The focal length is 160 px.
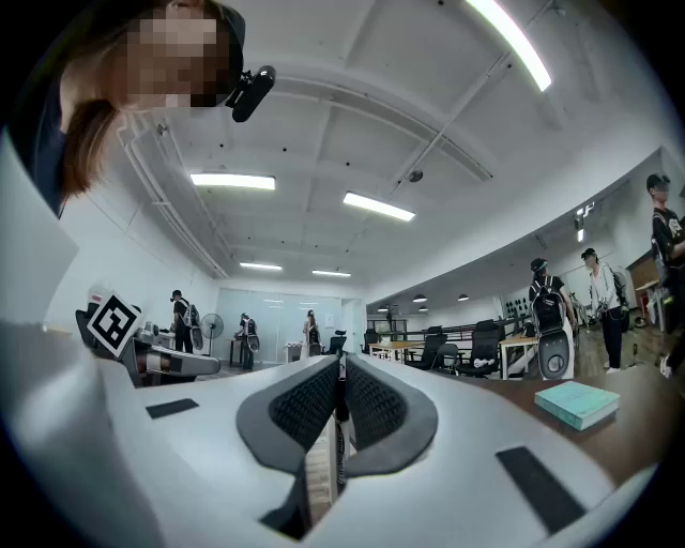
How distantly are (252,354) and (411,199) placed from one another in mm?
5641

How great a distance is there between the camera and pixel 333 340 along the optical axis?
4191mm

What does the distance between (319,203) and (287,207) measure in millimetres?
751

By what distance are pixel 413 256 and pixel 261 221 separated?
402.0 cm

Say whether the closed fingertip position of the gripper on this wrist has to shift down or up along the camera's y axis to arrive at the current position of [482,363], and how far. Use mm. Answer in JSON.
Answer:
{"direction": "down", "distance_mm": 1083}

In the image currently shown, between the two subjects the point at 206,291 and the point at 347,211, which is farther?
the point at 206,291

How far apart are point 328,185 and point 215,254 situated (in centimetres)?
416.5

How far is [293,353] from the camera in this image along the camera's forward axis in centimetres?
421.0

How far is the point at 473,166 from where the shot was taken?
199.3 centimetres

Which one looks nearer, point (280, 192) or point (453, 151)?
point (453, 151)

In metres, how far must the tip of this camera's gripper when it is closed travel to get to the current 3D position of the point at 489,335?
2.935

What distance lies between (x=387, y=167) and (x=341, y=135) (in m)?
0.965

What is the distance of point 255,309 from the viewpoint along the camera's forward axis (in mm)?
4944

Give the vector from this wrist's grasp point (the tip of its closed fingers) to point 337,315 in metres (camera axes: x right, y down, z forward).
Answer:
(-0.215, 1.375, 5.620)

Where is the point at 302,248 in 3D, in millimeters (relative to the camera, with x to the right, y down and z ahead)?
(-1346, -868, 5124)

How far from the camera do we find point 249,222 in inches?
149.43

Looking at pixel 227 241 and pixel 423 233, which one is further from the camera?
pixel 227 241

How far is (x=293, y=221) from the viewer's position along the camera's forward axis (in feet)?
12.783

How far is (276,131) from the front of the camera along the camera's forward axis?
177.9 cm

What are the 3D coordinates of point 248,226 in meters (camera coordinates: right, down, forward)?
(-2.606, -1.353, 3.979)

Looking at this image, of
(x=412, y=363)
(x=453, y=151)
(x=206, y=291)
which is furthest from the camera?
(x=206, y=291)

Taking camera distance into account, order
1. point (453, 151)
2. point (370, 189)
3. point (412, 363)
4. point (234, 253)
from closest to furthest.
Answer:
1. point (453, 151)
2. point (412, 363)
3. point (370, 189)
4. point (234, 253)

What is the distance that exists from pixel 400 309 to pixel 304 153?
5412mm

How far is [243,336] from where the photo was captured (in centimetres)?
408.7

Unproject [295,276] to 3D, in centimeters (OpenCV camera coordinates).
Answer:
(-175.1, 4.0, 578.0)

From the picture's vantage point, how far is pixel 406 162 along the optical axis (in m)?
2.317

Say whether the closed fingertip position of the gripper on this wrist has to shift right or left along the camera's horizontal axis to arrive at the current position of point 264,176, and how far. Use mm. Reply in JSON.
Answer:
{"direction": "left", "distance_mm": 969}
